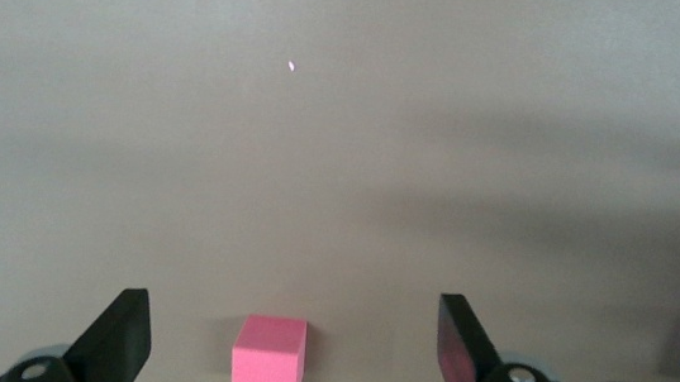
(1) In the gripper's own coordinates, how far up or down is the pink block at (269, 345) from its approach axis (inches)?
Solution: 6.2 in down
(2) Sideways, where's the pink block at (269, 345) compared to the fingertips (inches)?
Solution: 1.7 in left
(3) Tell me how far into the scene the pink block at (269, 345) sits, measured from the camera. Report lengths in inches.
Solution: 17.7 in
